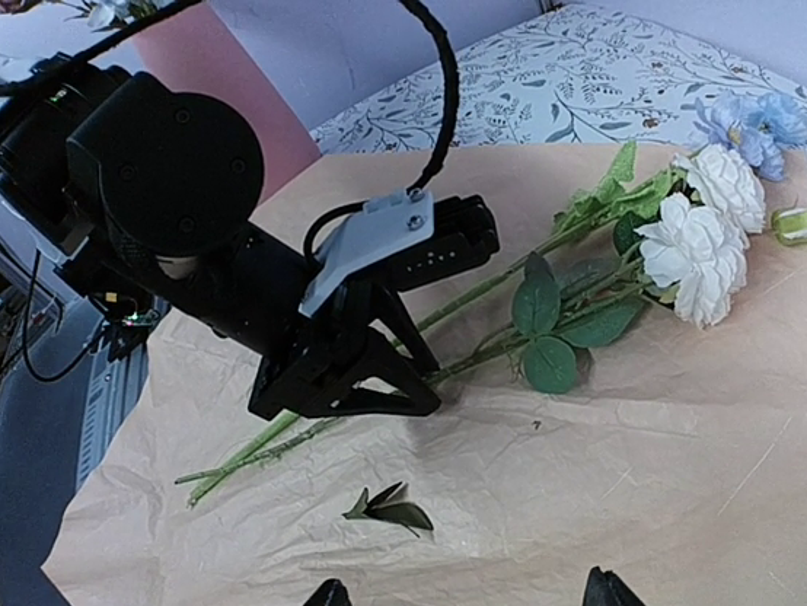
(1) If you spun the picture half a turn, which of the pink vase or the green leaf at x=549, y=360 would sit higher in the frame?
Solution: the green leaf
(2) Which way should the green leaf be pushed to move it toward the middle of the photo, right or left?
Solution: left
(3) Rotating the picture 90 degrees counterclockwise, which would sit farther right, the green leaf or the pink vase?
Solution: the green leaf
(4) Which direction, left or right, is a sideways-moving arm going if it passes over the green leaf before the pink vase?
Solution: left
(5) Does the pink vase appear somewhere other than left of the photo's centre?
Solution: no
